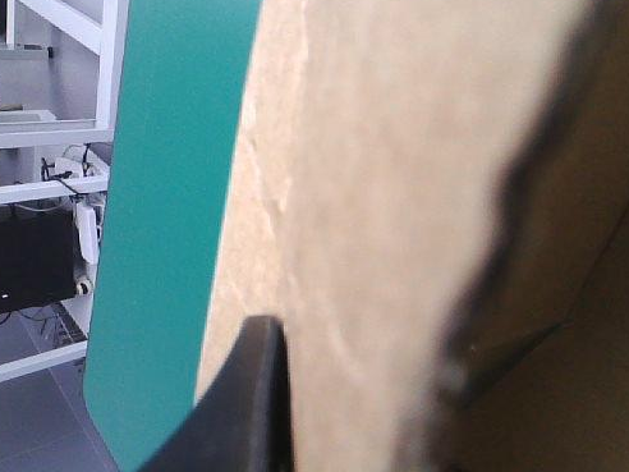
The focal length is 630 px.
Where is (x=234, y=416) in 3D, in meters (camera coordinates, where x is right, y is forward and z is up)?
(-0.010, 0.083, -0.023)

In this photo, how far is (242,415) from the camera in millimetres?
83

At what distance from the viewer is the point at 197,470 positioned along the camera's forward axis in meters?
0.07

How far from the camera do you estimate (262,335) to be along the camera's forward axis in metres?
0.11

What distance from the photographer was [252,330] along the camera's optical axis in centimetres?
10.9

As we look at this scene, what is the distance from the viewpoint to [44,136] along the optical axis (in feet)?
7.05

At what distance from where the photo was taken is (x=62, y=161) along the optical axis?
8.011ft

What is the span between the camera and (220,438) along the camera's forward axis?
78 millimetres

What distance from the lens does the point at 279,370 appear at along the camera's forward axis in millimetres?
99

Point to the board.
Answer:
(390,175)
